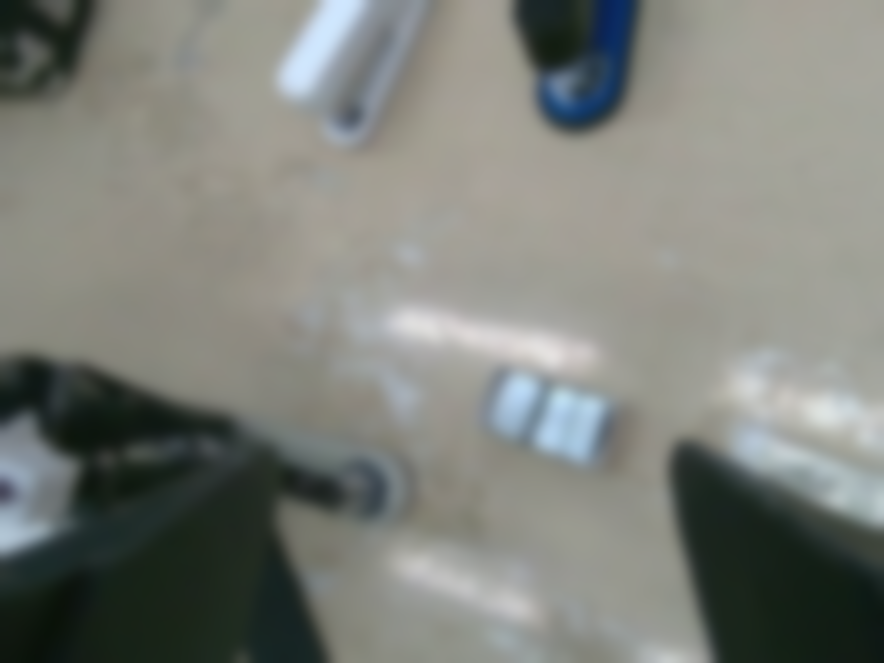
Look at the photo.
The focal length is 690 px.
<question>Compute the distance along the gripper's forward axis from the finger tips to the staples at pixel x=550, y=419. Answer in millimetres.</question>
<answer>88 mm</answer>
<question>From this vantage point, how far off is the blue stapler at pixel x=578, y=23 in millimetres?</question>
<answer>265 mm</answer>
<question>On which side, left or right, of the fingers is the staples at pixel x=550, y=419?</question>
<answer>right</answer>
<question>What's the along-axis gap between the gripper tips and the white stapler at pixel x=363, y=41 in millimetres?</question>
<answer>254 mm</answer>
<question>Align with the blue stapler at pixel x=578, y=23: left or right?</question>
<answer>right</answer>
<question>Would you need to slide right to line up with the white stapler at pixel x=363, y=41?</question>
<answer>nope</answer>
